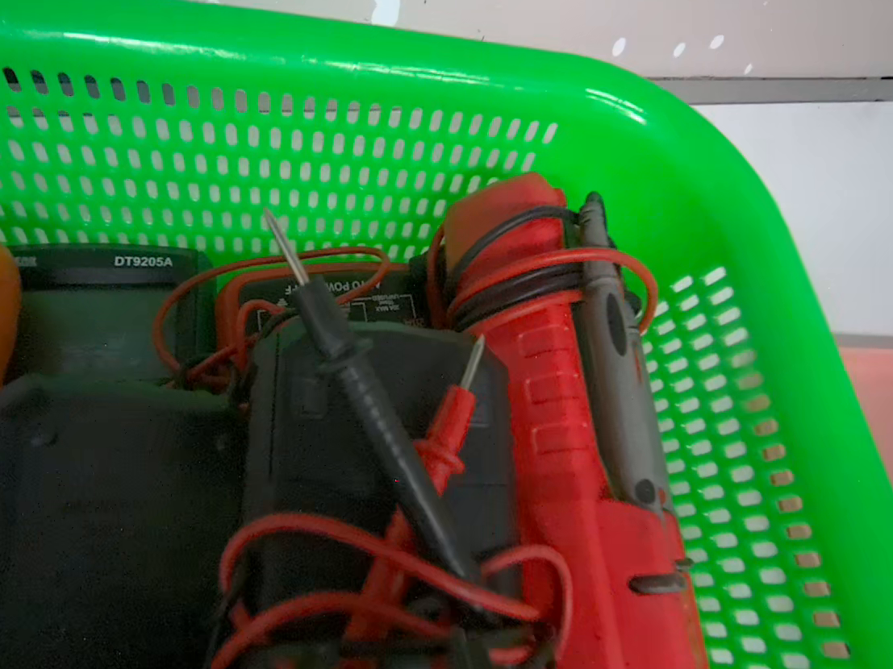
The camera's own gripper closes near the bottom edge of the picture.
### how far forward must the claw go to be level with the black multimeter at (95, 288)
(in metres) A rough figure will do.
Approximately 0.12 metres

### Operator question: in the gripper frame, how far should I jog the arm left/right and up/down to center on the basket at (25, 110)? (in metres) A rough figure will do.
Left by 0.11 metres; up by 0.07 metres

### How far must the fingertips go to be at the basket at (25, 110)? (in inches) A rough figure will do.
Approximately 7 inches

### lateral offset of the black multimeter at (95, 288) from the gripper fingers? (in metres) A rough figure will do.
Left by 0.11 metres

